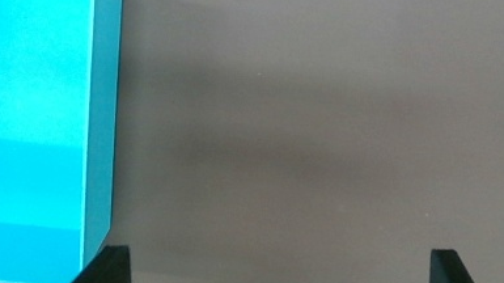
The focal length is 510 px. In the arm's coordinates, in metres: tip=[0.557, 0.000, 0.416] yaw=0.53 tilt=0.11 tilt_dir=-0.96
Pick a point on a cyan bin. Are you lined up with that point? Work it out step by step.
Cyan bin: at (101, 126)
Spot straight below the gripper: (301, 46)
Gap right in the picture ≈ -0.215 m
Gap up in the picture ≈ -0.074 m
Picture right, in the arm's axes = (cos(yaw), sin(yaw)) = (cos(0.53), sin(0.53)) = (0.863, 0.506)
Picture up, in the arm's axes = (-sin(yaw), cos(yaw)) = (-0.506, 0.863)
Move = gap right × picture right + gap up × picture up = -0.215 × (0.863, 0.506) + (-0.074) × (-0.506, 0.863) = (-0.148, -0.173) m
New position = tip + move = (0.557, 0.000) + (-0.148, -0.173) = (0.409, -0.173) m
Length of the move = √((-0.148)² + (-0.173)²) = 0.228 m
Lined up (within 0.02 m)? 0.228 ≥ 0.02, so no
